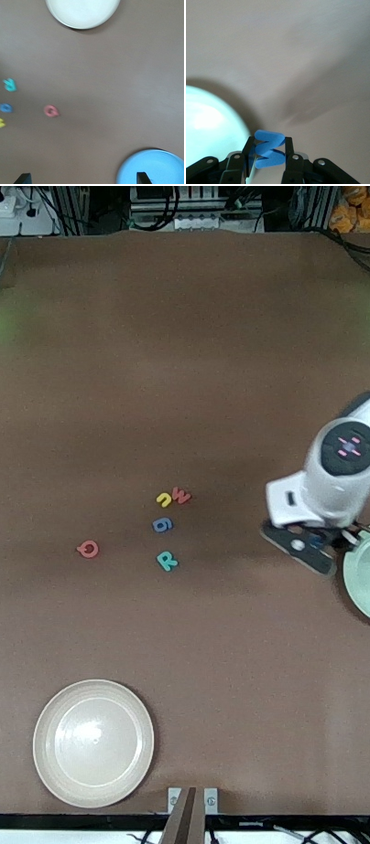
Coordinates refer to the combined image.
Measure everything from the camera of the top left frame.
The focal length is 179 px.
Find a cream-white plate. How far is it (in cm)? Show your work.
Pixel: (83, 10)
Opposite edges: (51, 14), (112, 14)
Size in the image = 112 - 51 = 61 px
Physical size ≈ 16.4 cm
Distance from the camera = focal length * physical size / size in the image = 179 * 16.4 / 61 = 48.1 cm
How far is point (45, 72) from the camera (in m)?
0.511
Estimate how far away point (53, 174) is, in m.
0.534
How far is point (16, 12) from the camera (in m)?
0.506
